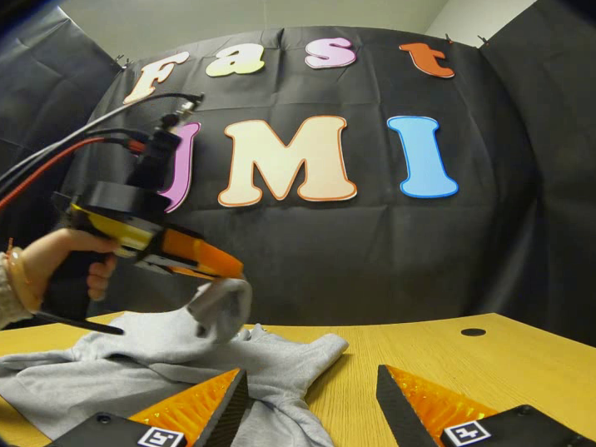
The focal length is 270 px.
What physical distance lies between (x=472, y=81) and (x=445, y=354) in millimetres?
980

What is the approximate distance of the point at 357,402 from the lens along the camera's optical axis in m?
0.25

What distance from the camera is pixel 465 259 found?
0.60m

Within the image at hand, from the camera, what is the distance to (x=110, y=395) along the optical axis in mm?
188

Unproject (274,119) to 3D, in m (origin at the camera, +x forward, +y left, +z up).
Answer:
(0.748, 0.073, 0.357)

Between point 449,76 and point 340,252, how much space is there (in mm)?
821

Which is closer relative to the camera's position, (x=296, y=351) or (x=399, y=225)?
(x=296, y=351)

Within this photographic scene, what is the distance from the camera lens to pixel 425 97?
689 millimetres

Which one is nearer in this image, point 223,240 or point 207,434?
point 207,434

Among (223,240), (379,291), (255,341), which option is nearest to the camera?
(255,341)

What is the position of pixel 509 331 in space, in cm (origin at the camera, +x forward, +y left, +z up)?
(38.2, -44.5, -24.3)

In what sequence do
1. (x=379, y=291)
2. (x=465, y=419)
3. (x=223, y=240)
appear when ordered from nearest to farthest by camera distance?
(x=465, y=419)
(x=379, y=291)
(x=223, y=240)

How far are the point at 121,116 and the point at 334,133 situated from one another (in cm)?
88.1

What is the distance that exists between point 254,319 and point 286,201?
371mm

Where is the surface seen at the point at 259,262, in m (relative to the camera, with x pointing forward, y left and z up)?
(0.688, 0.102, -0.115)

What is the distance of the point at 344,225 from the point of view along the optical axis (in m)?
0.66

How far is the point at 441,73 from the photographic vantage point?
708mm

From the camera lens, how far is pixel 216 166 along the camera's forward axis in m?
0.74

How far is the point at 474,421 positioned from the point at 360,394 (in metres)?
0.27

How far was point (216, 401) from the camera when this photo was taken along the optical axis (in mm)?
93

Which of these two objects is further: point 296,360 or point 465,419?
point 296,360

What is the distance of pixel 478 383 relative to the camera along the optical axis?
227 mm

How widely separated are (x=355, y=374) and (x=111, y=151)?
1.15m
